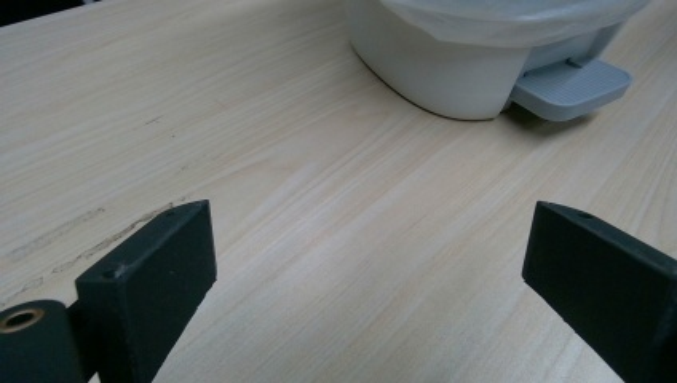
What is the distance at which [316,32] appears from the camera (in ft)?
1.048

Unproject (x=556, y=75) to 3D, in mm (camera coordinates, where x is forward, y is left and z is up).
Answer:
(214, -136, 72)

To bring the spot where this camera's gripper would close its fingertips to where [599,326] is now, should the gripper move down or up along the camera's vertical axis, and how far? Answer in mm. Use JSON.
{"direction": "down", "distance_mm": 19}

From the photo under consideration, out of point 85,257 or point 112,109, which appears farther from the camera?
point 112,109

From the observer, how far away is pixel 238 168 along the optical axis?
8.11 inches

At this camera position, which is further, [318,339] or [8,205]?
[8,205]

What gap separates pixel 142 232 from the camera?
3.01 inches

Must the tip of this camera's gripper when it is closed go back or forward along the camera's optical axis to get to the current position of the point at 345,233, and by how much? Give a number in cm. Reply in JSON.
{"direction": "forward", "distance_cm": 6.2}

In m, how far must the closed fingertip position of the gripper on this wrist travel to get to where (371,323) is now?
0.059

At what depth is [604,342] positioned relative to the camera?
6.8 centimetres

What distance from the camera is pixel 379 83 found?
262 millimetres

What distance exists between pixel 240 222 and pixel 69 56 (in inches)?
10.18

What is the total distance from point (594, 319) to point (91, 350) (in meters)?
0.097

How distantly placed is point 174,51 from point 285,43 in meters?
0.097

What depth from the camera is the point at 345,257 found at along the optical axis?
0.549ft

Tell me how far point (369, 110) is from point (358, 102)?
0.48 inches

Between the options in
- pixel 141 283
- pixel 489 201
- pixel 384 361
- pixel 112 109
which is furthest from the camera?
pixel 112 109

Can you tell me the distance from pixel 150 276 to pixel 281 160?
14.6 centimetres

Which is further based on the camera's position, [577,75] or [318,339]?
[577,75]

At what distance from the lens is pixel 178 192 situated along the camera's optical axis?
19.5 cm

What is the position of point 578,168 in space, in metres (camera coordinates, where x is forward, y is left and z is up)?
(0.203, -0.142, 0.014)

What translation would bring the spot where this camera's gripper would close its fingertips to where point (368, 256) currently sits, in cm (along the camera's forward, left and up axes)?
(5.5, -0.5, -2.4)

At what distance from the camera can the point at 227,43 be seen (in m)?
0.309

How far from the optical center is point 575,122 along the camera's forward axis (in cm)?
23.0

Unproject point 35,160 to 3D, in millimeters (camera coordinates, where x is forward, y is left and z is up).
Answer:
(214, 189, 20)

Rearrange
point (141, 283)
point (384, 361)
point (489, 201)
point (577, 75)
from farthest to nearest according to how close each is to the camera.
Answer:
point (577, 75), point (489, 201), point (384, 361), point (141, 283)

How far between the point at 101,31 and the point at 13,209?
0.744ft
